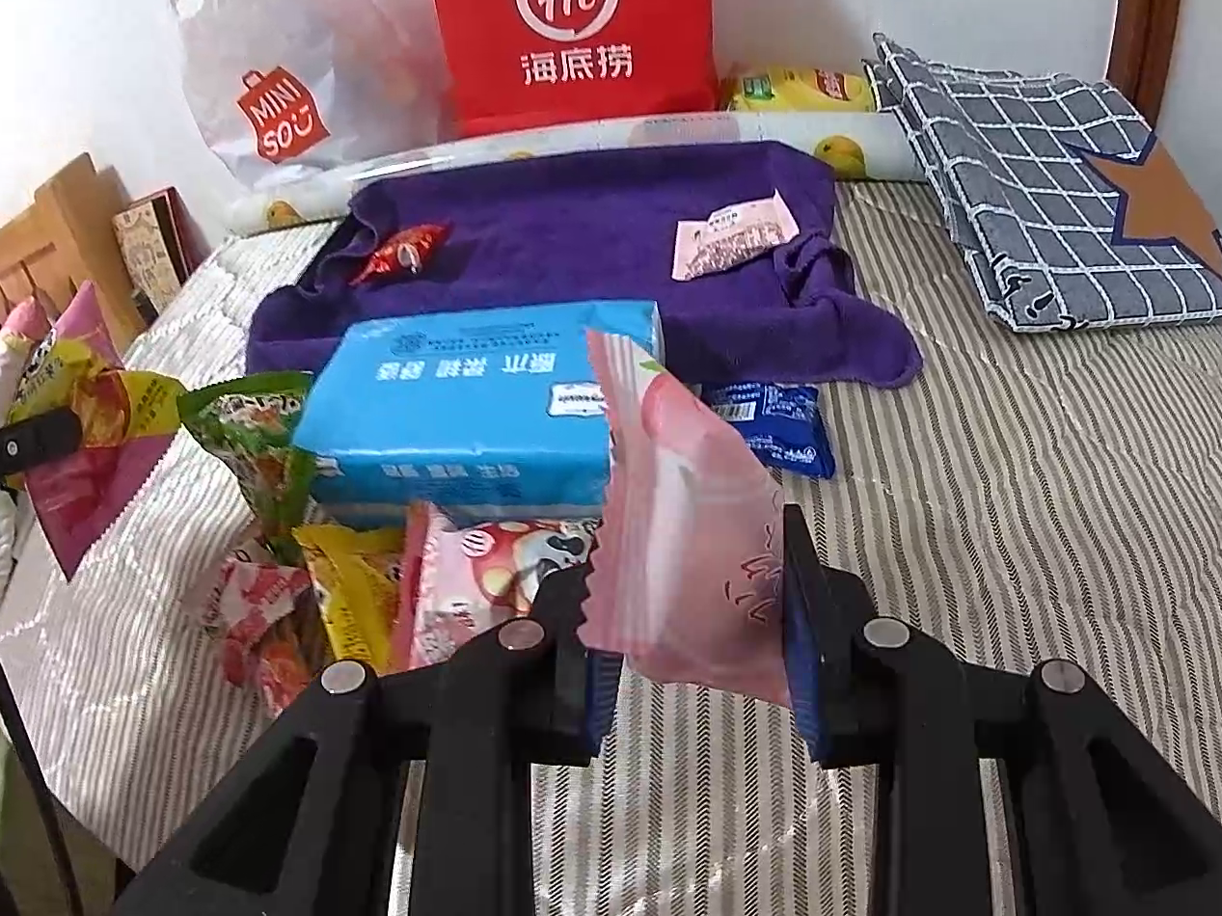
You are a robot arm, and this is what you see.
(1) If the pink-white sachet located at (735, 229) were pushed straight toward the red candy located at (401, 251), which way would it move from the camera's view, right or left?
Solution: left
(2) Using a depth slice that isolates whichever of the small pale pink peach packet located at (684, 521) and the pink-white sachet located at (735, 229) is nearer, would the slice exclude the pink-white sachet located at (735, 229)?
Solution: yes
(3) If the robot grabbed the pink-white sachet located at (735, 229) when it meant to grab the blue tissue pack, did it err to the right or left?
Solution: right
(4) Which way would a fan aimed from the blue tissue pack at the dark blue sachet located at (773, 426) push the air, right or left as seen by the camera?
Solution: right
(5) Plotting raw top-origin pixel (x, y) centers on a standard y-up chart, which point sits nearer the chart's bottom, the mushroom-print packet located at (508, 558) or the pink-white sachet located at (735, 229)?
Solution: the pink-white sachet
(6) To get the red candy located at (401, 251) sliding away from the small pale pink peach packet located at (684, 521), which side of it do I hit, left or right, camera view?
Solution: right
